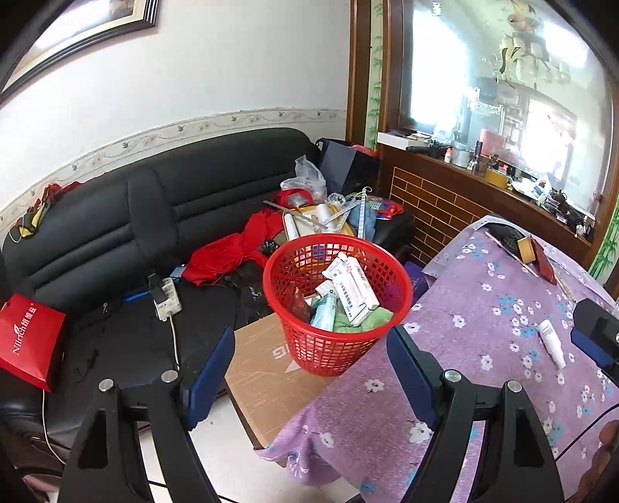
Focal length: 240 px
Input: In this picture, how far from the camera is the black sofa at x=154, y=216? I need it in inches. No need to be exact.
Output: 32in
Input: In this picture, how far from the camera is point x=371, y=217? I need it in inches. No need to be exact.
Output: 40in
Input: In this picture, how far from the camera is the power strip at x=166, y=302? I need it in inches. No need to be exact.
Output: 27in
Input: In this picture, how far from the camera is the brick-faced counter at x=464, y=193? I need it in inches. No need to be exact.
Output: 33in
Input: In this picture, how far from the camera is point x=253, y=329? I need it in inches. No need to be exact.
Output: 18in
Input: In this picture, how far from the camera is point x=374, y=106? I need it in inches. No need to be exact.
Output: 47in
